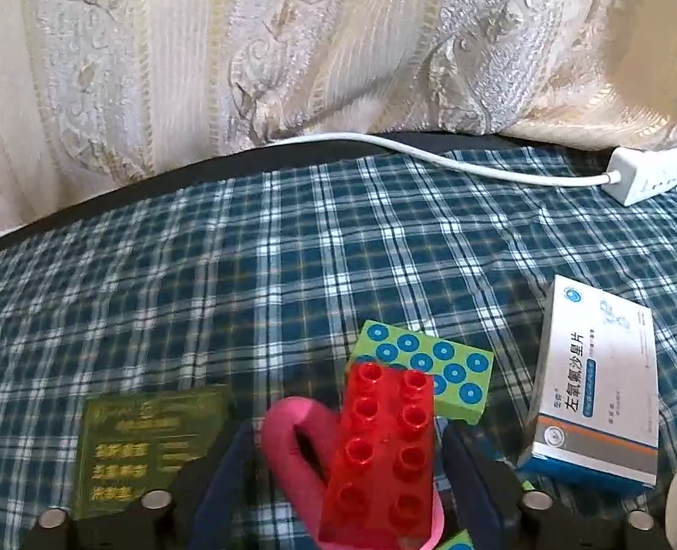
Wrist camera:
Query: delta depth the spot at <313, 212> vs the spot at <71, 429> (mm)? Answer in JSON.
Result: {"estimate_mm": 106}
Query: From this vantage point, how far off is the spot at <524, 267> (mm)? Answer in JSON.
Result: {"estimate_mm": 207}
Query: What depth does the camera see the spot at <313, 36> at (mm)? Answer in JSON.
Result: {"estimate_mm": 249}
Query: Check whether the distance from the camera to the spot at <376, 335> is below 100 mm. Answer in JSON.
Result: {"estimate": false}
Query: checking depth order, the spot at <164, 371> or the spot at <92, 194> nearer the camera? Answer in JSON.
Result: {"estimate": "spot at <164, 371>"}
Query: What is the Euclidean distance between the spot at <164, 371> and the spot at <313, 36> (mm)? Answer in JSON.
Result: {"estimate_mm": 253}
